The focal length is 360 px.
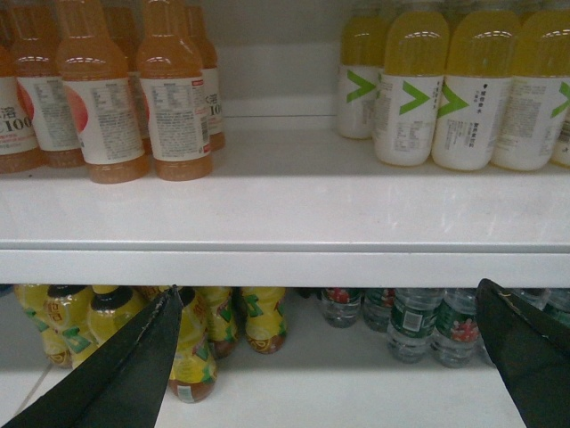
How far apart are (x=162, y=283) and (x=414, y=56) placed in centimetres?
33.1

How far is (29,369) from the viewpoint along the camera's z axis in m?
0.541

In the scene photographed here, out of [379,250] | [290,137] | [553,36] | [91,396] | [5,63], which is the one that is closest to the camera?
[91,396]

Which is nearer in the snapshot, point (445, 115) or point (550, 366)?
point (550, 366)

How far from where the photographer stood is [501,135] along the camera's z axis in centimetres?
40.1

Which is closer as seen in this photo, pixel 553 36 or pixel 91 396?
pixel 91 396

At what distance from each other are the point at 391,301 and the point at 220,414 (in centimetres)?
29.6

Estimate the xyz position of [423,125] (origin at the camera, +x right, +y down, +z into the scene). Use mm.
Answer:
(145, -108, 393)

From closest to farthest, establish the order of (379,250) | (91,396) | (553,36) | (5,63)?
(91,396) → (379,250) → (553,36) → (5,63)

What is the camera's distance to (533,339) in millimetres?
79

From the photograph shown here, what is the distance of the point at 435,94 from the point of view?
1.250 ft

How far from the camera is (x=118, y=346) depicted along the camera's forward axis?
0.074 metres

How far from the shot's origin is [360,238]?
0.286 metres

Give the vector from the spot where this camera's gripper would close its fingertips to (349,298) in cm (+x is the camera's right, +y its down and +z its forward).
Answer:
(8.3, 9.8, 47.0)

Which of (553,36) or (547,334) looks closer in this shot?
(547,334)

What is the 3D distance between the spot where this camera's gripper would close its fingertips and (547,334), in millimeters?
52

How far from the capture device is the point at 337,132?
54.4 cm

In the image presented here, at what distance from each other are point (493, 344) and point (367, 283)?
0.191 meters

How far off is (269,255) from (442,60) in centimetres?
28.0

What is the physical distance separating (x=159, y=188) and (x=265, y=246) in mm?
161

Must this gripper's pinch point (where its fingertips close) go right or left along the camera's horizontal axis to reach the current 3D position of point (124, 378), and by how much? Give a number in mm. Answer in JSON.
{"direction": "left", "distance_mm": 42}

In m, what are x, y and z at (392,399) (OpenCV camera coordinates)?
(0.141, 0.248, 0.496)

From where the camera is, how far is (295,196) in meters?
0.357

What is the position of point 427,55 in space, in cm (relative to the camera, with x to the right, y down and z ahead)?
(14.1, -17.3, 36.6)

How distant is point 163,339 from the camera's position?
0.086 m

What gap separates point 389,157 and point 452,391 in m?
0.350

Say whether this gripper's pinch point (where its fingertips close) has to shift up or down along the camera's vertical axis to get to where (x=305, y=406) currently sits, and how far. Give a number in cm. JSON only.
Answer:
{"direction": "down", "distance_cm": 23.1}
